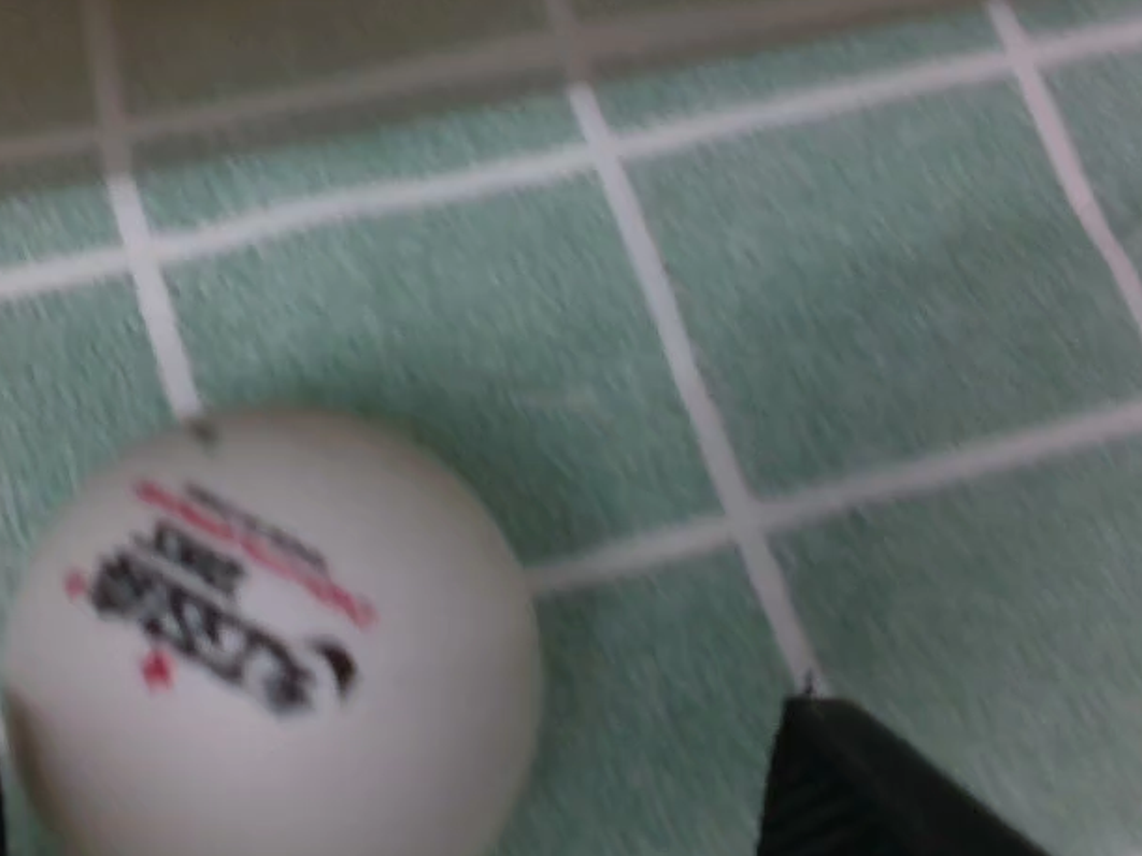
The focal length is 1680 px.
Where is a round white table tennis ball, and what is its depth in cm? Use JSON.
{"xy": [275, 675], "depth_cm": 10.8}
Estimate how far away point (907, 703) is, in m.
0.16
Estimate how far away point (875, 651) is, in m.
0.16
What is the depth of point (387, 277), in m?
0.17
